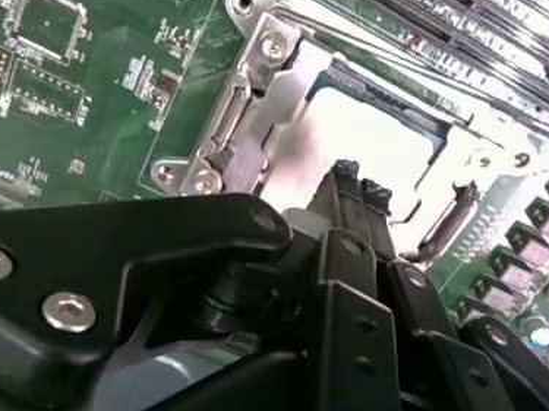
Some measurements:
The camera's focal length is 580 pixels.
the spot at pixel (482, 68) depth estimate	6 inches
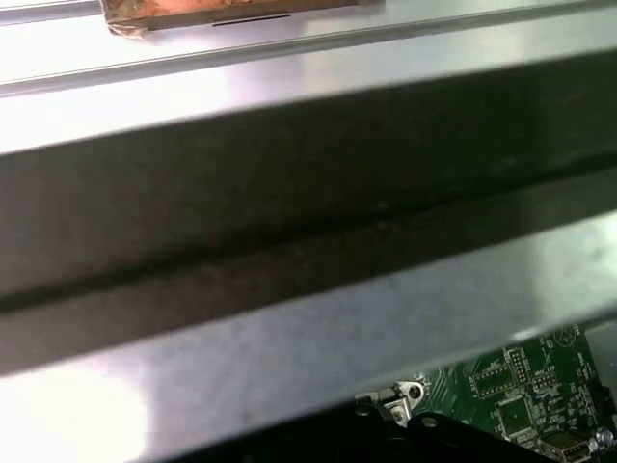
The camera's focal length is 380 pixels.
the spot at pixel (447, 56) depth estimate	9 inches
